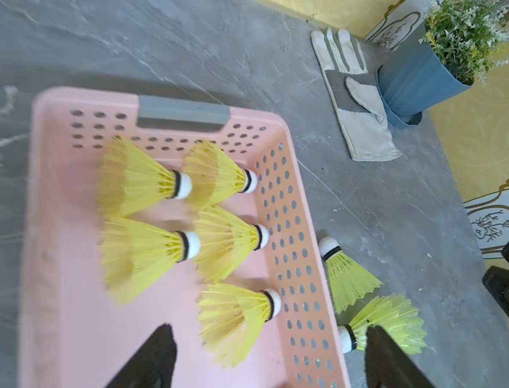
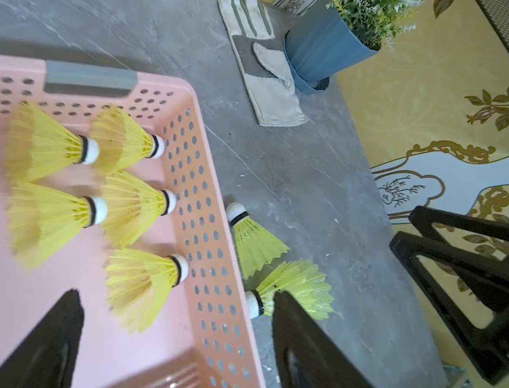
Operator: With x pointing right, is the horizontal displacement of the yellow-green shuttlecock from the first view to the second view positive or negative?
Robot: negative
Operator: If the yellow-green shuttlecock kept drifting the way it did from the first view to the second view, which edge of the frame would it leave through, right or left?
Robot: left
